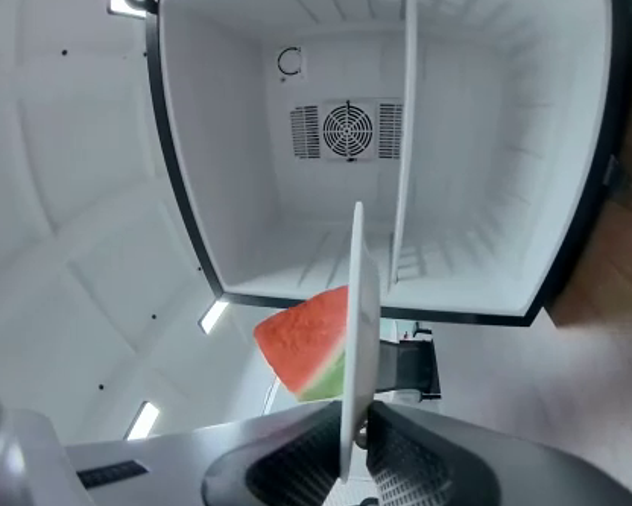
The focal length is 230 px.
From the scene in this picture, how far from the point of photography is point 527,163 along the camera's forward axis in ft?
0.732

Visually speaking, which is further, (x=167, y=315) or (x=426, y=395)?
(x=167, y=315)

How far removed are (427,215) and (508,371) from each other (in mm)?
334

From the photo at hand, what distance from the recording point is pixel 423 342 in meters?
1.893

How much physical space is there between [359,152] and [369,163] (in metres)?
0.026

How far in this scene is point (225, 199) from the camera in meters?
0.328

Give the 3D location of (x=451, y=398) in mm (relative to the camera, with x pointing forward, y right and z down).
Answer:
(520, 398, 432)

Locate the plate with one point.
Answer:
(357, 315)

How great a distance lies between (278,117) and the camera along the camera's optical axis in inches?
15.52

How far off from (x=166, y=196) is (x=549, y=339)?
3782 mm

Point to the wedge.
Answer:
(312, 344)

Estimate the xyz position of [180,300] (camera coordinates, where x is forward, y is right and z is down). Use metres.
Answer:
(3.113, -1.961, 0.609)

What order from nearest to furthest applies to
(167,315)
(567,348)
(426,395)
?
1. (567,348)
2. (426,395)
3. (167,315)

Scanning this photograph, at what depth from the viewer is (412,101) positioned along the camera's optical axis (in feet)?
0.629

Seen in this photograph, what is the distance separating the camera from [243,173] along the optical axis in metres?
0.361

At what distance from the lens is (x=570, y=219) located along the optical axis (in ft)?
0.500

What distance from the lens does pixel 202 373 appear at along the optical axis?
3163mm

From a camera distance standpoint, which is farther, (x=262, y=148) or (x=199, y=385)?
(x=199, y=385)

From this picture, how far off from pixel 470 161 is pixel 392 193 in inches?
5.85
